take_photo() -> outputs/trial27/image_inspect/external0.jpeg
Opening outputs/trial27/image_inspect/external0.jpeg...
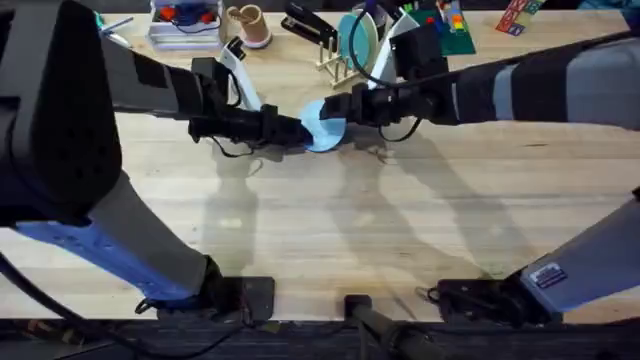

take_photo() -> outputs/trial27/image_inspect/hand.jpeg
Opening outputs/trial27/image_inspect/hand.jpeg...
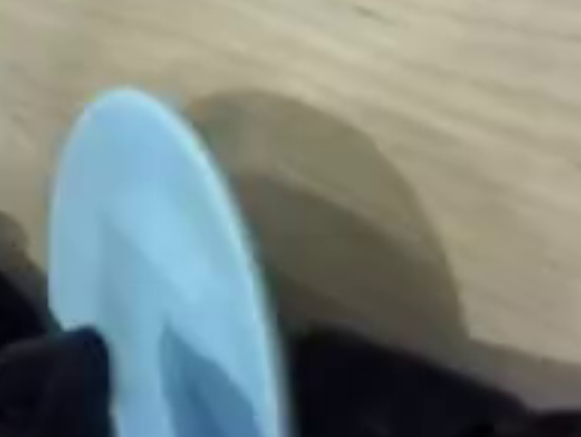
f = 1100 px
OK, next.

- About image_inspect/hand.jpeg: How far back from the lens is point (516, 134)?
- around 19.6 cm
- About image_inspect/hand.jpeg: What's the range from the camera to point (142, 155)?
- around 21.5 cm
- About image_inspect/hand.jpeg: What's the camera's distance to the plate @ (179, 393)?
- around 21.7 cm
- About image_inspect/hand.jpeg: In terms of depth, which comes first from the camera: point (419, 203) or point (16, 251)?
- point (419, 203)
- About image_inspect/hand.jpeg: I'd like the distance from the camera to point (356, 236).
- around 21.7 cm
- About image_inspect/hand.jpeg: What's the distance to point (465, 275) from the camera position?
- around 20.3 cm
